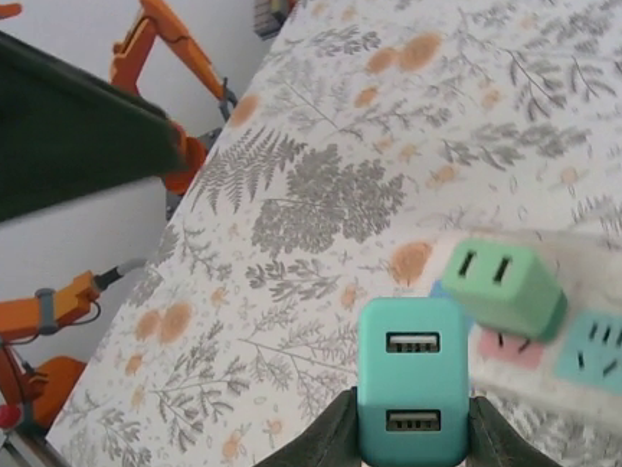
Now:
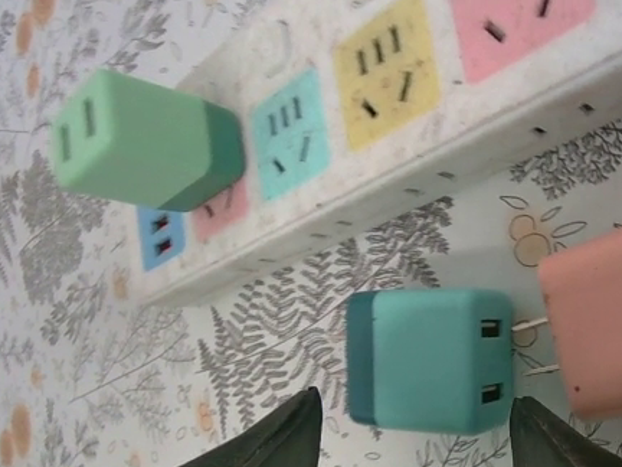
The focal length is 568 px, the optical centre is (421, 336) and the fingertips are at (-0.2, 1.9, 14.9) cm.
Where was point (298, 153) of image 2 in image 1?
[603, 367]
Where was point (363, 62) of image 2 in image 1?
out of view
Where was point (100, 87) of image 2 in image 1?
[524, 258]
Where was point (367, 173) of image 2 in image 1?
out of view
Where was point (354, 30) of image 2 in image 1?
out of view
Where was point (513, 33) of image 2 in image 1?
out of view
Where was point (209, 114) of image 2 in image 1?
[558, 298]
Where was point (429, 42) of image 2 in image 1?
out of view
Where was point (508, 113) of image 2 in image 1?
out of view
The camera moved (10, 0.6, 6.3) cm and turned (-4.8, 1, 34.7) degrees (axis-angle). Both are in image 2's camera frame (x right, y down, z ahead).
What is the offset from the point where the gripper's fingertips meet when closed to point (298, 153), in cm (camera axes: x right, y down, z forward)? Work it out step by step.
Match in image 1: (603, 367)
Lens distortion: small
With the camera's turn undone = (603, 367) rotated by (4.8, -1, -34.7) degrees = (565, 216)
Parallax in x = 565 − 298 = 267 px
Pixels from centre = 565 − 421 = 144 px
Depth = (focal length × move right − pixels from centre × move ahead) / parallax = (568 × 10 − 144 × 6.3) / 267 = (5680 − 907.2) / 267 = 4772.8 / 267 = 17.9 cm
Right of the camera = (x − centre x) × depth / focal length = (298 − 421) × 17.9 / 568 = -3.9 cm
Down from the camera = (y − centre y) × depth / focal length = (153 − 336) × 17.9 / 568 = -5.8 cm
From the fingertips = (right, down, depth) − fingertips = (-3.9, -5.8, 17.9) − (-0.2, 1.9, 14.9) = (-3.7, -7.7, 3.0) cm
Between the fingers? no
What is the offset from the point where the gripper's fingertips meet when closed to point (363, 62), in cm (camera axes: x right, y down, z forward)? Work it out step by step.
Match in image 1: out of view, so can't triangulate
Depth by eye ≈ 16.1 cm
Right of the camera = (x − centre x) × depth / focal length = (363 − 421) × 16.1 / 568 = -1.6 cm
Down from the camera = (y − centre y) × depth / focal length = (62 − 336) × 16.1 / 568 = -7.8 cm
From the fingertips = (right, down, depth) − fingertips = (-1.6, -7.8, 16.1) − (-0.2, 1.9, 14.9) = (-1.4, -9.7, 1.2) cm
Between the fingers? no
